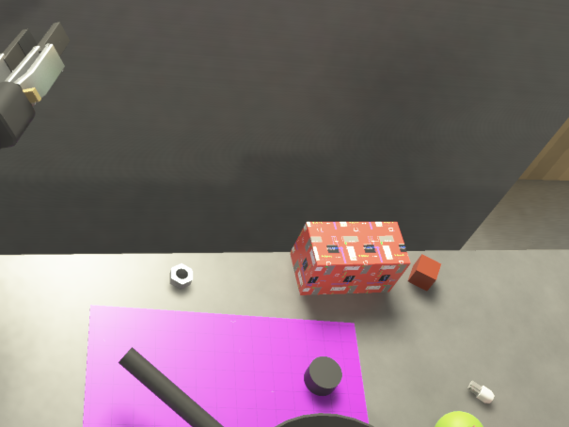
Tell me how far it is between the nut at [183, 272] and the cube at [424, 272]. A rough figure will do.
33 centimetres
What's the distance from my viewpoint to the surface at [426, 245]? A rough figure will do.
180 centimetres
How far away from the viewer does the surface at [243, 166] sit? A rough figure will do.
143 centimetres
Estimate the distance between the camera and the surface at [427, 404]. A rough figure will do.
104 centimetres
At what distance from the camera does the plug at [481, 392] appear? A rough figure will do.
106 centimetres
